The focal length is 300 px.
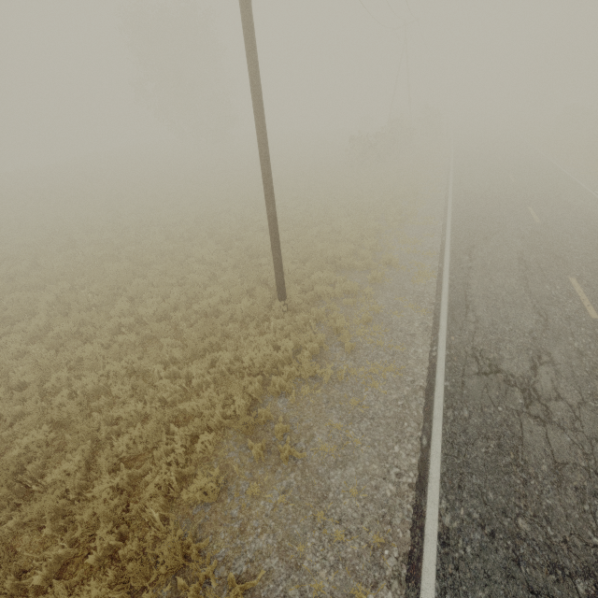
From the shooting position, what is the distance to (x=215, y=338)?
26.3ft

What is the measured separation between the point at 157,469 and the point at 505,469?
6122mm

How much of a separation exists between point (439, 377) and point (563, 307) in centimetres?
477

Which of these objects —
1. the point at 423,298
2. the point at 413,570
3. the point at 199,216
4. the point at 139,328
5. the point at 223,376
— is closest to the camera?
the point at 413,570

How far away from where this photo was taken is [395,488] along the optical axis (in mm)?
5078

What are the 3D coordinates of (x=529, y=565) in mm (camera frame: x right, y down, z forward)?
(3087, 3576, 4008)

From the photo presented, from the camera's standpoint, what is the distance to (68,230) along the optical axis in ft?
53.4

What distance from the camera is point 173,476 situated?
542 centimetres

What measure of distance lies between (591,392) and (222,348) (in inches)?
330

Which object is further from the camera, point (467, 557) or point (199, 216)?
point (199, 216)

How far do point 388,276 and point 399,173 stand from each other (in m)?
15.9

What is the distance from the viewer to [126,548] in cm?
459

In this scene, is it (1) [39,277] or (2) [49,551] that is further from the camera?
(1) [39,277]

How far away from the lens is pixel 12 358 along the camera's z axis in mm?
8383

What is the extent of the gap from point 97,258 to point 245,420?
38.7 feet

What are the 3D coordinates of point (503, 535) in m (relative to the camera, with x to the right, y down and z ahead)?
(2.93, 3.40, 4.30)

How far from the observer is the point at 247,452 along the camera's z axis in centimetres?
578

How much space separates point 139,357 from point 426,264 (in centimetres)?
1022

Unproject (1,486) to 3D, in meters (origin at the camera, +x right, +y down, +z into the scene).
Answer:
(-5.67, 3.57, 5.70)

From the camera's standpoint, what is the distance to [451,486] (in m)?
4.90

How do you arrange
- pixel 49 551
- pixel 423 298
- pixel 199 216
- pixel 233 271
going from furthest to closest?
pixel 199 216, pixel 233 271, pixel 423 298, pixel 49 551

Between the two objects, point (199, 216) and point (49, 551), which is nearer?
point (49, 551)
